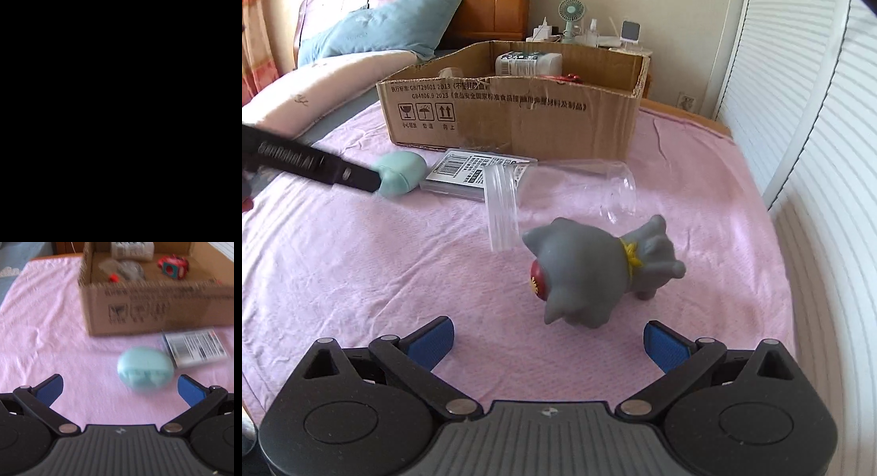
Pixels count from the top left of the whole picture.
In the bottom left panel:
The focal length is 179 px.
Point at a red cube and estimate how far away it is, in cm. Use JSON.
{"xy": [173, 266], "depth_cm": 27.9}
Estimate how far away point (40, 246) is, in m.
0.65
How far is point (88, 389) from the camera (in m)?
0.18
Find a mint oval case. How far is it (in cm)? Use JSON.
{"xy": [145, 368], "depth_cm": 17.4}
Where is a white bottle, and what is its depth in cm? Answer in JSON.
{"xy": [132, 246], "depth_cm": 31.2}
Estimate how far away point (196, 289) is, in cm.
18.3
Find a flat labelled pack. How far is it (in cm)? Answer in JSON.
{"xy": [195, 347], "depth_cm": 20.7}
